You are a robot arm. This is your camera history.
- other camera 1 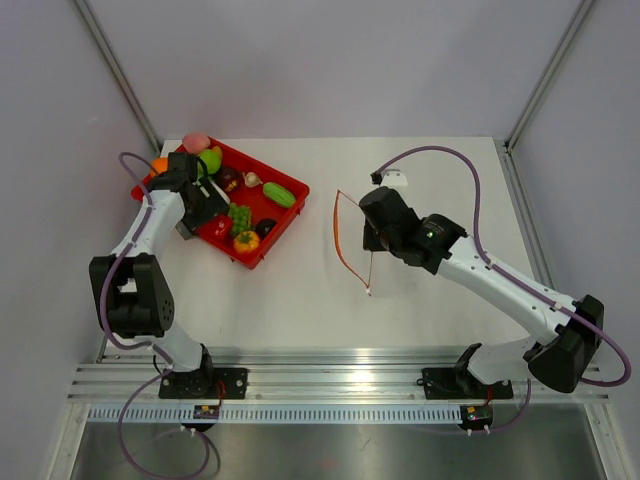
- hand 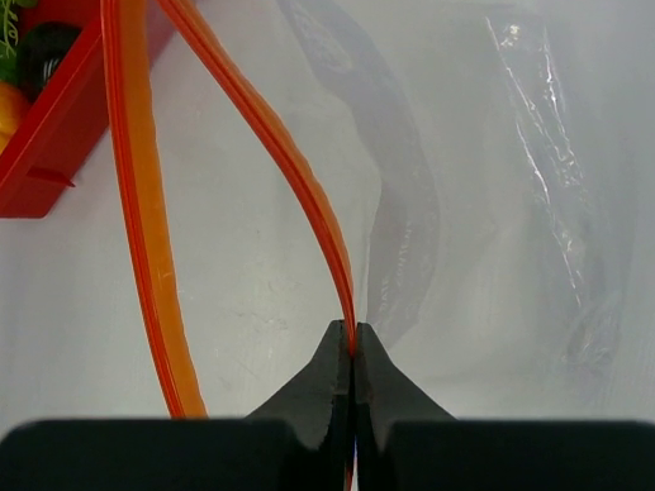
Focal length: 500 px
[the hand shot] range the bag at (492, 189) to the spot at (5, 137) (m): 0.333
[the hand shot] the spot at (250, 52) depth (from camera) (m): 0.380
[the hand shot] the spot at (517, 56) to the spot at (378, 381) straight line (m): 0.313
